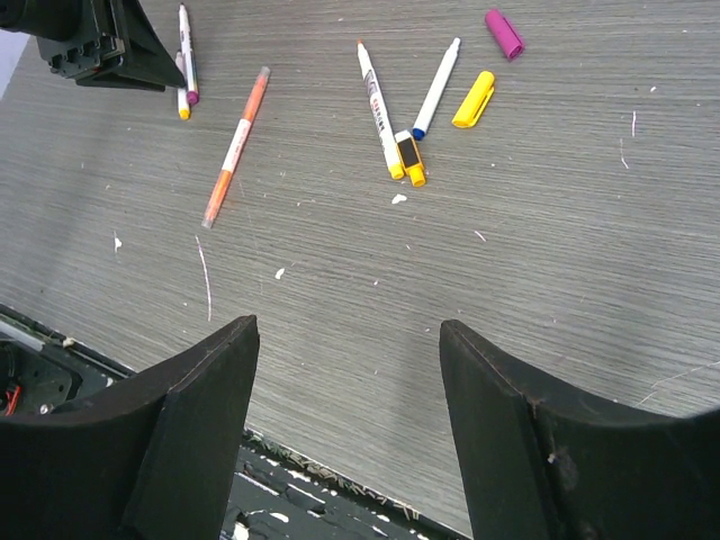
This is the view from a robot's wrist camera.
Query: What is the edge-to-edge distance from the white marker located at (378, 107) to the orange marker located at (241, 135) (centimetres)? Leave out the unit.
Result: 8.8
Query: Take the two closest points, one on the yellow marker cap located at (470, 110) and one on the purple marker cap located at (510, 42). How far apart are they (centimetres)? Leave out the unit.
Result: 1.5
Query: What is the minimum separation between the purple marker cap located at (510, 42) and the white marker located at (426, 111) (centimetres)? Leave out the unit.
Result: 2.0
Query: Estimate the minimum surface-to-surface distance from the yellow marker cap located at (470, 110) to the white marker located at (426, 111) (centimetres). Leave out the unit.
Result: 1.7
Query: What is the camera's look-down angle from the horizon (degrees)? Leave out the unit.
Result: 64
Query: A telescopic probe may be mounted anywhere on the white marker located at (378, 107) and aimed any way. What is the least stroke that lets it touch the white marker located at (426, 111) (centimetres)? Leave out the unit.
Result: 1.3
